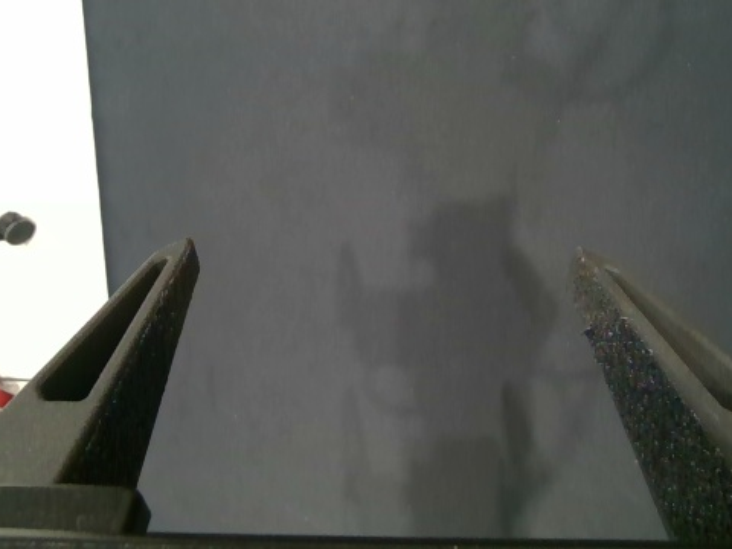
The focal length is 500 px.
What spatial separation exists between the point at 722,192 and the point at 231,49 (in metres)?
0.292

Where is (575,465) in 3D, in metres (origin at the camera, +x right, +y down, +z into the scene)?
(0.127, 0.117, 0.306)

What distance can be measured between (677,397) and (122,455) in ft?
0.307

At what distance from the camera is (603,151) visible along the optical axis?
0.907ft

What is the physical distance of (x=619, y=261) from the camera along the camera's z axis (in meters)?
0.284

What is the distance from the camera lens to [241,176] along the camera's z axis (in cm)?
31.7

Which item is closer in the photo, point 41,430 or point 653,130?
point 41,430

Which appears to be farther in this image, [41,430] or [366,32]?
[366,32]

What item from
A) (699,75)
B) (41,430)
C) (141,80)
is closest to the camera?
(41,430)

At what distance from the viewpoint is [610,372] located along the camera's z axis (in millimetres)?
111

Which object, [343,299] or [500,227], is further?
[343,299]

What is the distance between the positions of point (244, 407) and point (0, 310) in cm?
128.5

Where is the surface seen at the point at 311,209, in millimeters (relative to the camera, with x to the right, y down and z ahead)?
(-35, -41, 312)

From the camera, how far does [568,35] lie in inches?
10.66

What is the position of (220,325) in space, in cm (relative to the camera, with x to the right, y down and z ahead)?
(-10.1, 3.5, 33.7)

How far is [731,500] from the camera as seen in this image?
2.89 inches

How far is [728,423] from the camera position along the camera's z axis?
7.9 centimetres

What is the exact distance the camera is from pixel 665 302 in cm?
28.3

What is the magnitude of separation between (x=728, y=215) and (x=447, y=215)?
14.6 centimetres

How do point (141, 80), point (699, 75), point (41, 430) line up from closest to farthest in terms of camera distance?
point (41, 430)
point (699, 75)
point (141, 80)

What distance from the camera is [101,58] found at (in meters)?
0.322

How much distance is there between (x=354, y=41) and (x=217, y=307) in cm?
19.2

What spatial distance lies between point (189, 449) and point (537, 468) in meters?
0.241
